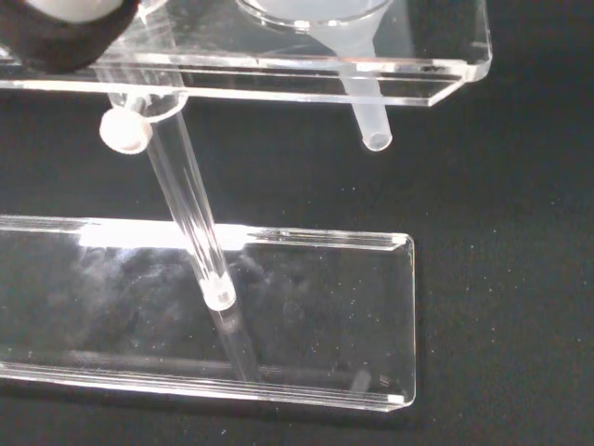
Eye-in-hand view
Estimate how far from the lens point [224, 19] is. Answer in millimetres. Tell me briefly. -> It's 142 millimetres away.
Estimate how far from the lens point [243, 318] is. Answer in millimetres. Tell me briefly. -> It's 290 millimetres away.
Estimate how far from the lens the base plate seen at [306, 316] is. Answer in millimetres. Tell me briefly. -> It's 289 millimetres away.
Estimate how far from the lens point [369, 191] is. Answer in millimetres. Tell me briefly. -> It's 342 millimetres away.
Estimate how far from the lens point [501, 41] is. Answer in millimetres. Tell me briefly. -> It's 425 millimetres away.
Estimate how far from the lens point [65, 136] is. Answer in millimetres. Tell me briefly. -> It's 390 millimetres away.
